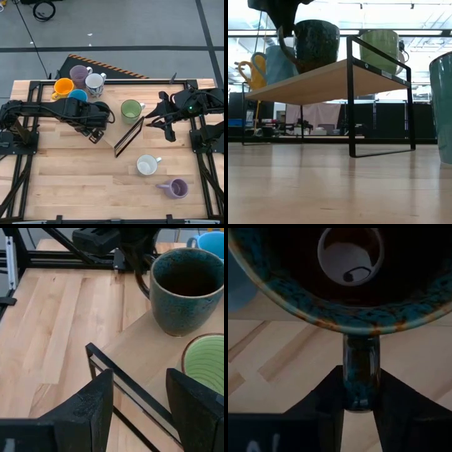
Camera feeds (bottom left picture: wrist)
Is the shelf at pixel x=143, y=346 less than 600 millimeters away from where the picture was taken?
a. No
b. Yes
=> b
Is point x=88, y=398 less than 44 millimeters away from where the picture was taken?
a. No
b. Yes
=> a
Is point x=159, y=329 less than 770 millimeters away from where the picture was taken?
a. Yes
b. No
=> a
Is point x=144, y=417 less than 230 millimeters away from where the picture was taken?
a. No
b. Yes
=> a
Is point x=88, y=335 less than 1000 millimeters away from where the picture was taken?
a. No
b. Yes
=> b
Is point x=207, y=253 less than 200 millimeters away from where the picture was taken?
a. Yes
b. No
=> b
